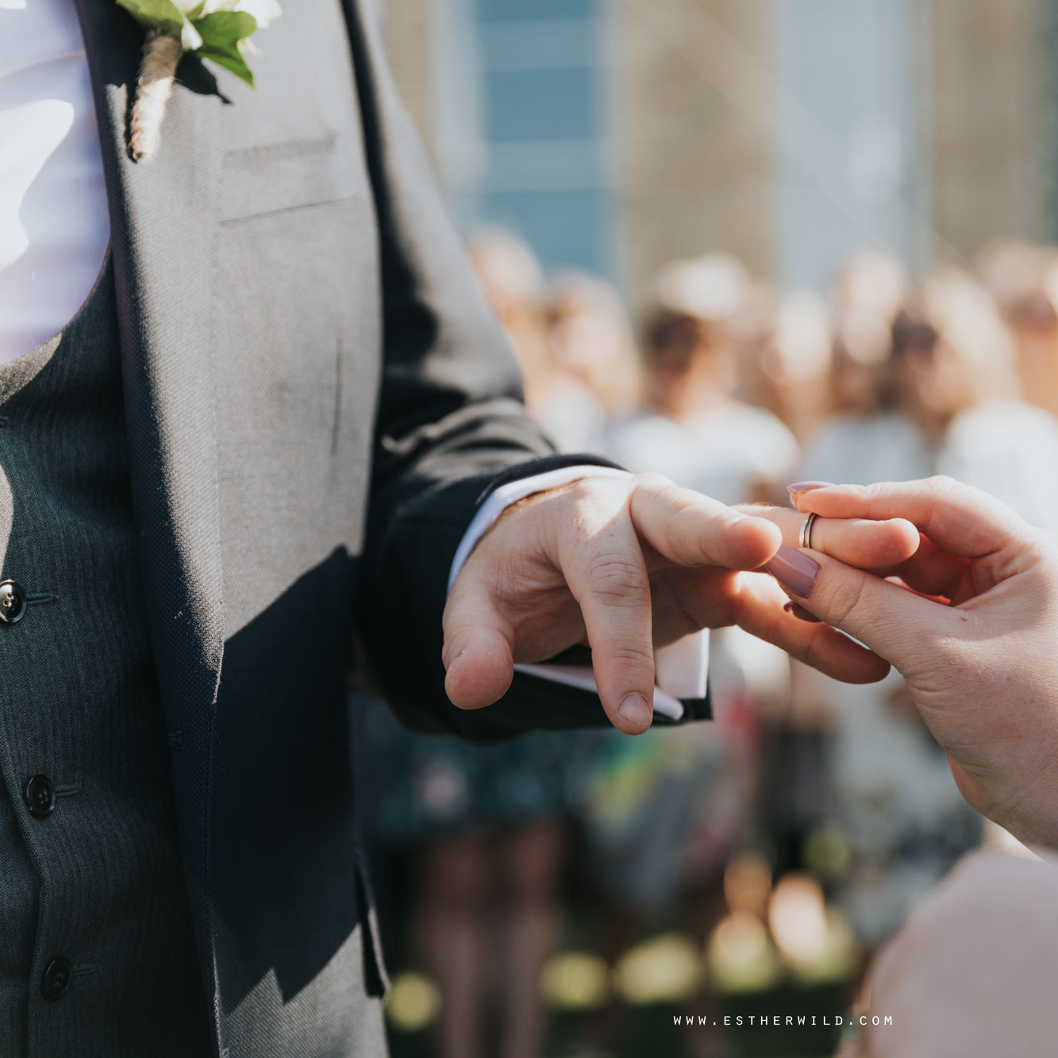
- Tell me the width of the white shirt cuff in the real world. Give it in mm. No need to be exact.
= 99
